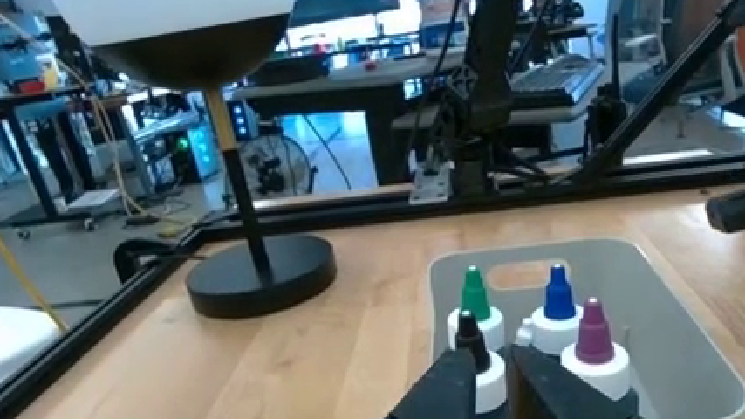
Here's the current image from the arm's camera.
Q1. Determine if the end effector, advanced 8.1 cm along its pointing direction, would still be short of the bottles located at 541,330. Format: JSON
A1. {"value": true}

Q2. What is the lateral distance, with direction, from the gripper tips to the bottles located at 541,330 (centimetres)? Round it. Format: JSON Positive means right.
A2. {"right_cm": 4}

